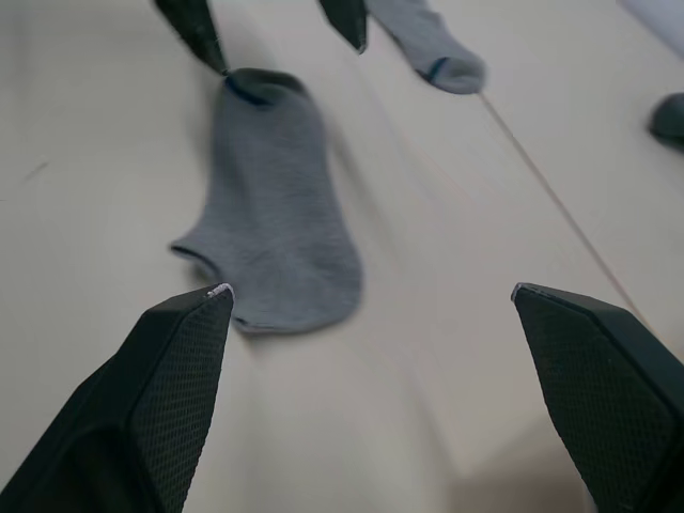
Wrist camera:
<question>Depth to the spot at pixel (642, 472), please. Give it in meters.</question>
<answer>0.061</answer>
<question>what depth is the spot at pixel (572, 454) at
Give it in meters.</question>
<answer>0.078</answer>
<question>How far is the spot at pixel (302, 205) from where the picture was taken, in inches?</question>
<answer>10.5</answer>
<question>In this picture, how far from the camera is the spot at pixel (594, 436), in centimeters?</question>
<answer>7.1</answer>
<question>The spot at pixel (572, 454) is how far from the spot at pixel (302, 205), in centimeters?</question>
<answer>21.3</answer>
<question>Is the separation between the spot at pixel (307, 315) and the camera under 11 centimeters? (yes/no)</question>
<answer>No</answer>
